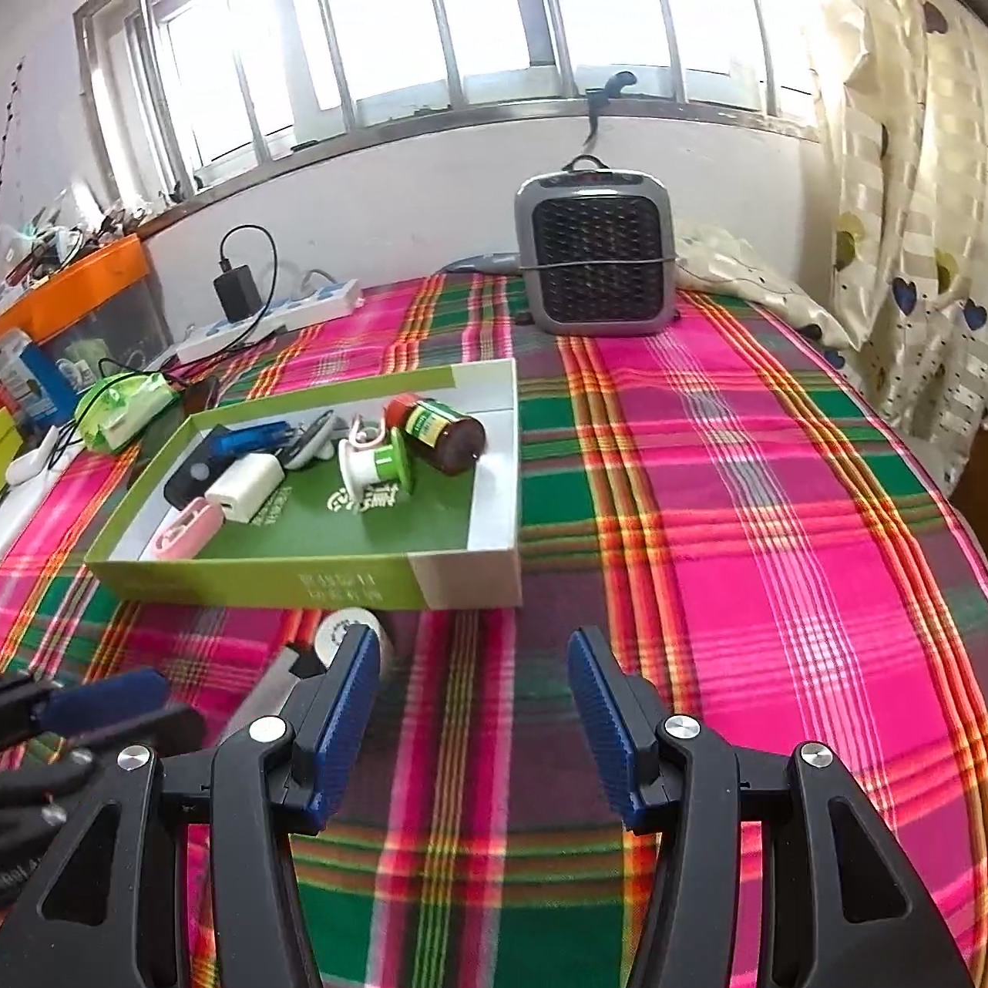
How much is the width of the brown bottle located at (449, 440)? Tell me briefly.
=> I'd put it at 29 mm.
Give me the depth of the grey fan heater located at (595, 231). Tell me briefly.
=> Close to 279 mm.
